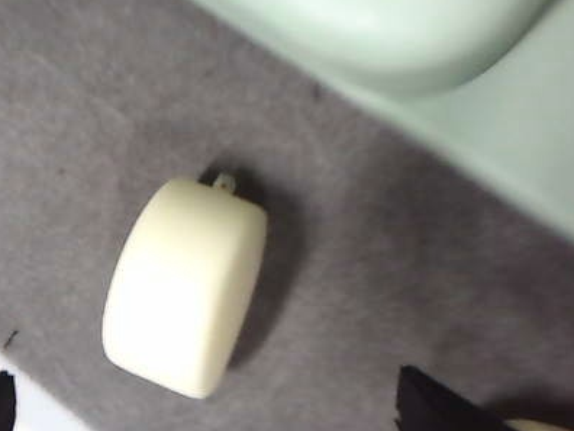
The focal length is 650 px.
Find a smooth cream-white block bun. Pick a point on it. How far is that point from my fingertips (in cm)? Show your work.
Where the fingertips would meet: pixel (210, 391), depth ≈ 12.3 cm
Smooth cream-white block bun: pixel (183, 285), depth ≈ 18.1 cm
Forward = object depth - fingertip depth = 18.1 - 12.3 = 5.8 cm
Right of the fingertips ≈ -0.7 cm
Down from the fingertips ≈ -1.6 cm
Total distance = sqrt(forward^2 + right^2 + down^2) = sqrt(5.8^2 + (-0.7)^2 + (-1.6)^2) = 6.1 cm
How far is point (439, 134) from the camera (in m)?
0.142
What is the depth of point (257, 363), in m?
0.217
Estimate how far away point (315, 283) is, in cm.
21.0
